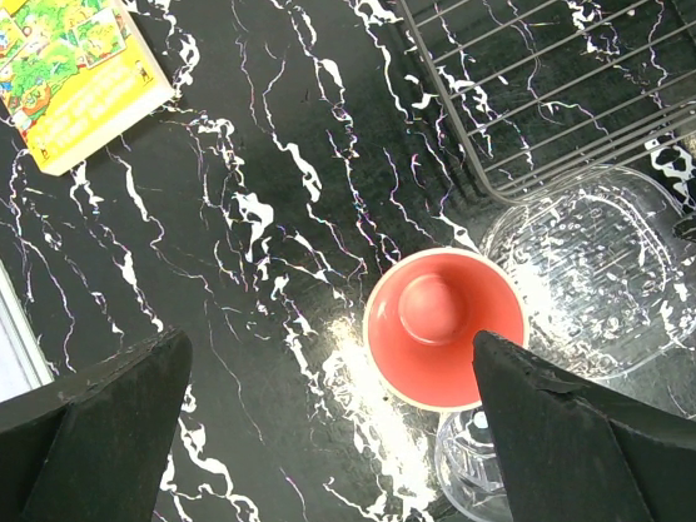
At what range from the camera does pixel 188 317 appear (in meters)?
0.414

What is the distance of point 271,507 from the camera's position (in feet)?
1.320

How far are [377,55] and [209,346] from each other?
276 millimetres

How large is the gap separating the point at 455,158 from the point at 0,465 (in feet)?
1.192

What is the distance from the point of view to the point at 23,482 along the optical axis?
0.224 feet

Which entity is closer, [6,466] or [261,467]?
[6,466]

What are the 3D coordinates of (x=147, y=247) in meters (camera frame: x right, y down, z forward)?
(-0.174, -0.012, 0.420)

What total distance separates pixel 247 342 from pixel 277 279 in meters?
0.059

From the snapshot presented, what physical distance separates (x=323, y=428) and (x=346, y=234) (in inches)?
6.31

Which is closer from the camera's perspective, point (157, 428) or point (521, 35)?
point (157, 428)

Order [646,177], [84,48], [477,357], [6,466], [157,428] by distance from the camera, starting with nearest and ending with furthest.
[6,466] → [157,428] → [477,357] → [646,177] → [84,48]

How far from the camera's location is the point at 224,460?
0.408 m

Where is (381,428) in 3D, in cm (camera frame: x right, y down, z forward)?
(2.7, 13.6, 39.1)

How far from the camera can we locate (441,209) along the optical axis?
38.6 centimetres

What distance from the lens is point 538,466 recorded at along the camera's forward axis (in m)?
0.101

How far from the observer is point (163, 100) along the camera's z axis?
0.415m

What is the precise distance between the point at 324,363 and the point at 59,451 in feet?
1.069

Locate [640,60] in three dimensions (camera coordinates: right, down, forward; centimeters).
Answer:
(21.7, -14.9, 36.7)

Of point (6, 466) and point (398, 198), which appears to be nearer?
point (6, 466)

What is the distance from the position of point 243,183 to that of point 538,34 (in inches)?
10.20

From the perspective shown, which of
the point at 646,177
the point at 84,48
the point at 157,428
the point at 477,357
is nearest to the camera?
the point at 157,428

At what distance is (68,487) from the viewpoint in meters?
0.080

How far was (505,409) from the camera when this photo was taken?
0.121 meters
